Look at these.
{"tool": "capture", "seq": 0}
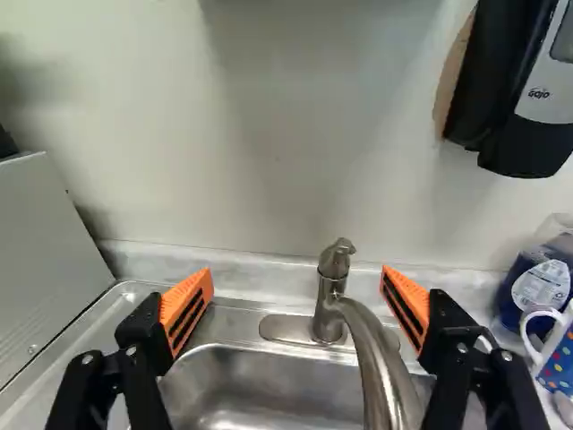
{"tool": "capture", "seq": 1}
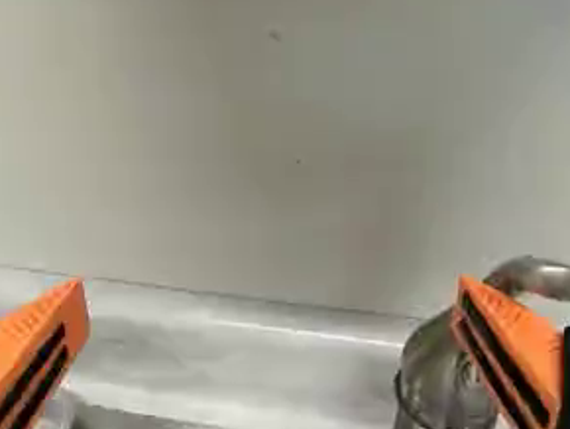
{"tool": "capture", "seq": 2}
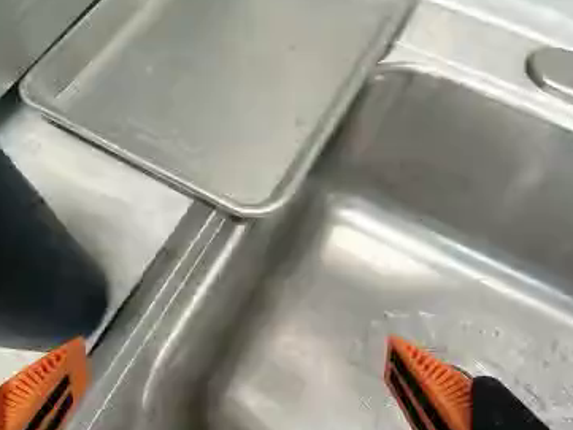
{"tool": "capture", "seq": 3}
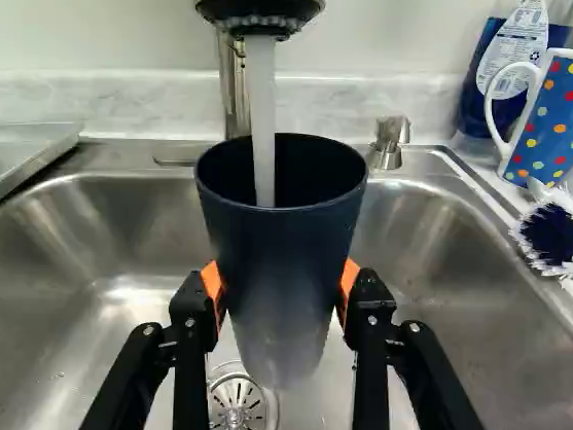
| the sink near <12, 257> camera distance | 256 millimetres |
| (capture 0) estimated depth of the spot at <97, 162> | 401 millimetres |
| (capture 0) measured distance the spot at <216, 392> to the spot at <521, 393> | 497 millimetres |
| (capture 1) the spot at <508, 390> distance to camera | 147 millimetres |
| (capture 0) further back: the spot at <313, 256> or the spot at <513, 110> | the spot at <313, 256> |
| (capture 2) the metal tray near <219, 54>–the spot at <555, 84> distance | 287 millimetres |
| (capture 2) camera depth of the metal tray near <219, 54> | 350 millimetres |
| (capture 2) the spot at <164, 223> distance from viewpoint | 275 millimetres |
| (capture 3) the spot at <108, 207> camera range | 330 millimetres |
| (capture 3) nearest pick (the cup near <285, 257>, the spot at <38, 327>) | the cup near <285, 257> |
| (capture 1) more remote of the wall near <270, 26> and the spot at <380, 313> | the spot at <380, 313> |
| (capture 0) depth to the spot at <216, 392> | 420 millimetres |
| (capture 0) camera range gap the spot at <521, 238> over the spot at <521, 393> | 277 millimetres |
